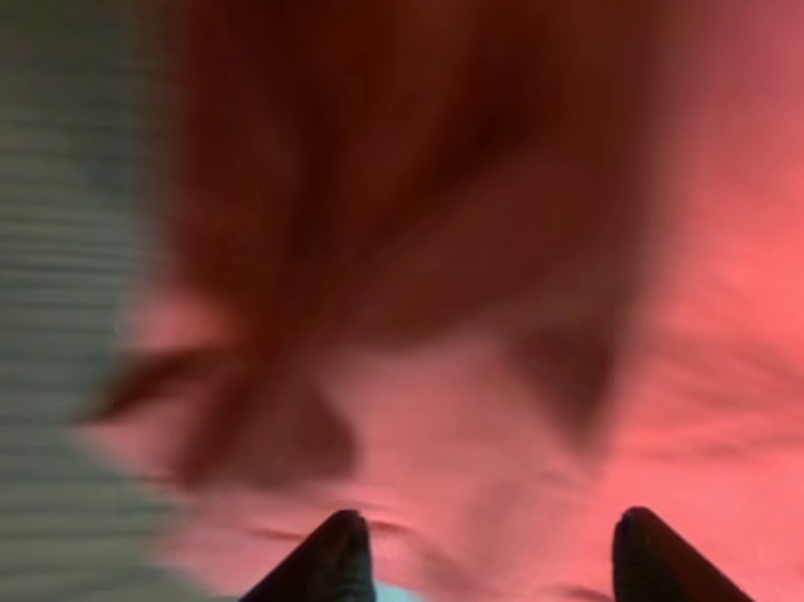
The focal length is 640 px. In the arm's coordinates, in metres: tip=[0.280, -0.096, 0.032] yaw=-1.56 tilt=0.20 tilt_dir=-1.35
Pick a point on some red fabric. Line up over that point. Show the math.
Red fabric: at (759, 335)
Spot straight below the gripper: (451, 399)
Offset right in the picture: about 0.069 m
Offset up in the picture: about 0.009 m
Picture right, in the arm's axes = (cos(yaw), sin(yaw)) = (cos(-1.56), sin(-1.56)) = (0.011, -1.000)
Picture up, in the arm's axes = (-sin(yaw), cos(yaw)) = (1.000, 0.011)
Move = offset right * picture right + offset up * picture up = 0.069 * (0.011, -1.000) + 0.009 * (1.000, 0.011) = (0.010, -0.069) m
Goal = tip + move = (0.280, -0.096) + (0.010, -0.069) = (0.290, -0.165) m
Length of the move = sqrt(0.010^2 + (-0.069)^2) = 0.070 m
Lined up before the move (within 0.02 m)? 0.070 >= 0.02, so no
